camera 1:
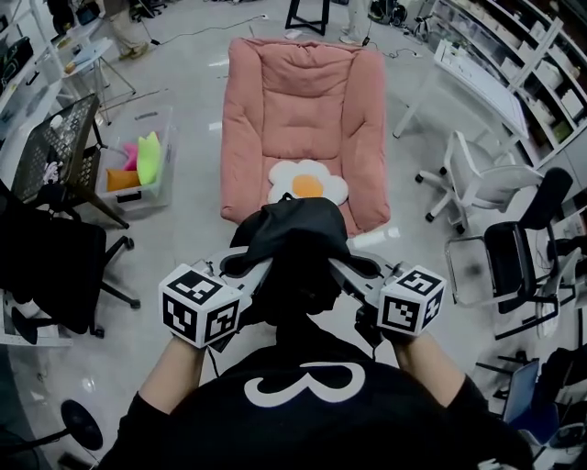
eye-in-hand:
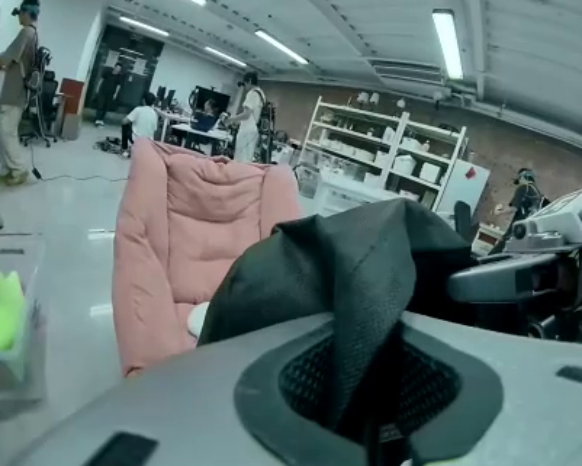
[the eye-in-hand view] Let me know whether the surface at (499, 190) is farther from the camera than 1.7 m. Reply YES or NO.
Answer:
YES
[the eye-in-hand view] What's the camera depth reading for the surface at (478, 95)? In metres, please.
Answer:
Approximately 2.18 m
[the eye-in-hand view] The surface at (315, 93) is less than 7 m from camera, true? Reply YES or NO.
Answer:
YES
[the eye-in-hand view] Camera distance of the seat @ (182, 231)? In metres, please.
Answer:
Approximately 0.78 m
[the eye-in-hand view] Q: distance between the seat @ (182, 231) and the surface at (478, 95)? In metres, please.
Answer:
Approximately 4.13 m
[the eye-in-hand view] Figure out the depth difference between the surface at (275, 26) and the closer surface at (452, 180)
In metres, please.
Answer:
Approximately 0.62 m
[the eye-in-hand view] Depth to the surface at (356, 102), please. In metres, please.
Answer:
Approximately 3.71 m
